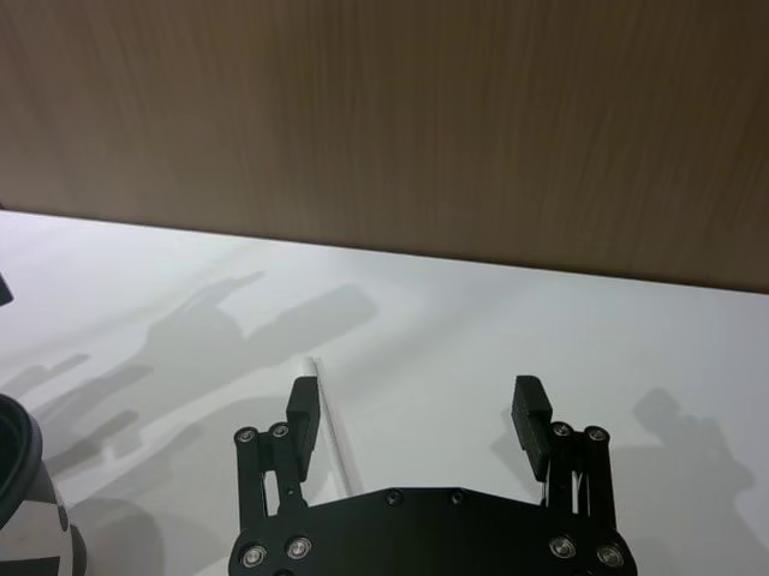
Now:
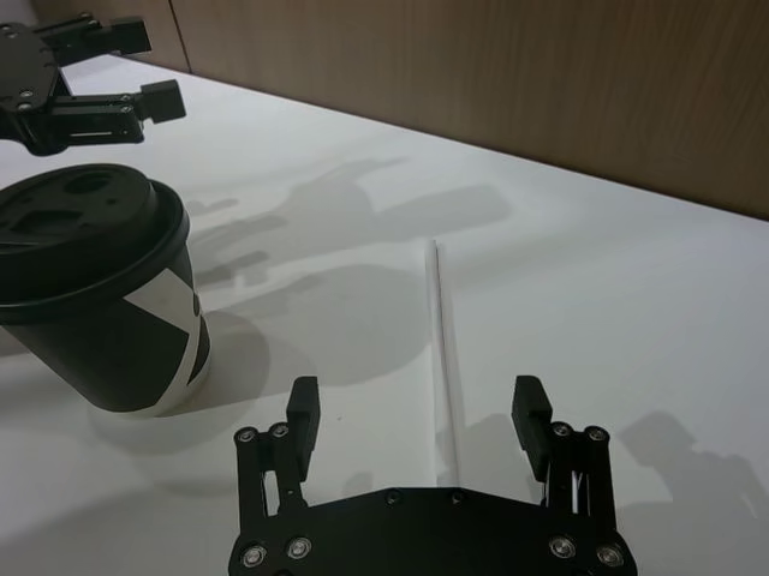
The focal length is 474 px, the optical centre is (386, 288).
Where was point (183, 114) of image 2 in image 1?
[11, 298]
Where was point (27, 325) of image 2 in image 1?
out of view
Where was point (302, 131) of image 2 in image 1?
[148, 259]
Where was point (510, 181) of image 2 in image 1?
[368, 277]
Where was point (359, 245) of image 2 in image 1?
[236, 378]
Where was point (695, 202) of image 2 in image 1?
[526, 266]
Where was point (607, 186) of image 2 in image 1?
[453, 266]
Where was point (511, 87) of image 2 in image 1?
[350, 191]
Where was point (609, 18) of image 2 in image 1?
[421, 130]
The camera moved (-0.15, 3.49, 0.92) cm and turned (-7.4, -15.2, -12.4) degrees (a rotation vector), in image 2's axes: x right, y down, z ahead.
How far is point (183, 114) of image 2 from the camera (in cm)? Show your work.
In image 1: (11, 298)
Lens distortion: small
Corrected for the turn = (11, 298) rotated by (7.4, 15.2, 12.4) degrees = (191, 182)
Disparity in y = 182 - 114 = 68 px
Pixels from centre = 182 - 288 = -106 px
Depth = (focal length * move down - pixels from centre * move ahead) / disparity = (474 * 3.49 - (-106) * 0.92) / 68 = (1654.26 - (-97.52)) / 68 = 1751.78 / 68 = 25.8 cm
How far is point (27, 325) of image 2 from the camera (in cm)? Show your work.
In image 1: out of view, so can't triangulate
Depth by eye: about 16.4 cm
